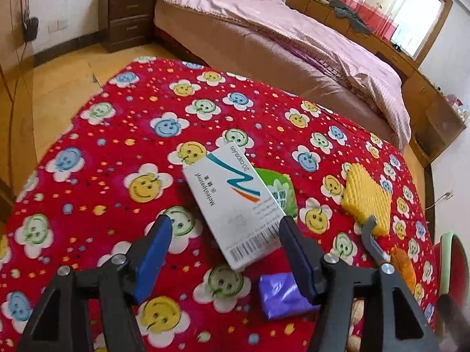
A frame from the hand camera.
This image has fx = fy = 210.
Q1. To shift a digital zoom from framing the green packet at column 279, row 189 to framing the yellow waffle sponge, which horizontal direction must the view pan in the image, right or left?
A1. right

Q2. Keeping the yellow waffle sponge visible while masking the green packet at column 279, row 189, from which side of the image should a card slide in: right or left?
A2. left

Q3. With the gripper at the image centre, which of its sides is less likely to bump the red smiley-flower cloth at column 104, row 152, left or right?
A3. right

